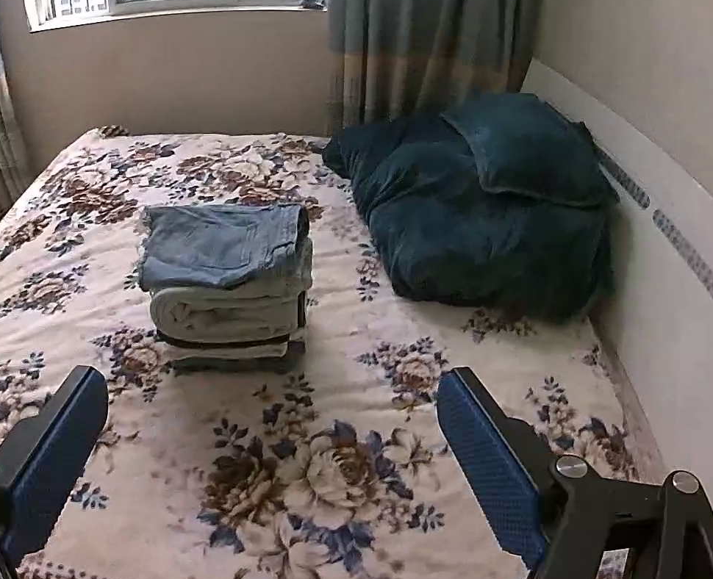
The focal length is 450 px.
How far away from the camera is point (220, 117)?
1883 millimetres

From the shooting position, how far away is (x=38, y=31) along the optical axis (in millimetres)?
1448

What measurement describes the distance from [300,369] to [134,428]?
1.211 feet

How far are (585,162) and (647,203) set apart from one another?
0.217m

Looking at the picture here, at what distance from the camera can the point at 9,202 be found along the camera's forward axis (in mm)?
1903

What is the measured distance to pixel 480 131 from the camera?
1.282 m

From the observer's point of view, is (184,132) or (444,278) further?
(184,132)

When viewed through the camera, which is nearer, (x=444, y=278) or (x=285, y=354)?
(x=285, y=354)

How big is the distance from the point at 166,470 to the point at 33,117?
2005 millimetres

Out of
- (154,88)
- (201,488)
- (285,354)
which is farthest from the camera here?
(154,88)

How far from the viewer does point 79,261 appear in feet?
3.566

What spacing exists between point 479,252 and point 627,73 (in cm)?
77.9

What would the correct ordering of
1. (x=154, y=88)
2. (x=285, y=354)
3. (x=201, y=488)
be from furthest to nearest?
(x=154, y=88) → (x=285, y=354) → (x=201, y=488)

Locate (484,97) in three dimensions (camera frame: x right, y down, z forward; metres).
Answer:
(0.495, -0.689, 1.529)

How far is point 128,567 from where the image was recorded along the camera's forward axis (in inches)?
22.51

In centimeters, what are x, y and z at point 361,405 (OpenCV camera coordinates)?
(1.5, 23.8, 91.7)

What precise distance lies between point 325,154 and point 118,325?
3.202 ft

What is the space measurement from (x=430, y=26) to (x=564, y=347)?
134.9 cm

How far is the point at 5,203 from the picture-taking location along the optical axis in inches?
74.78

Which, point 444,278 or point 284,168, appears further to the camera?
point 284,168

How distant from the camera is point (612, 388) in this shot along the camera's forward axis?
39.07 inches

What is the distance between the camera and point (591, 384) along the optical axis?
0.999 metres

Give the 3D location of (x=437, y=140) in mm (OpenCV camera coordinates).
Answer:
(263, -452, 1344)
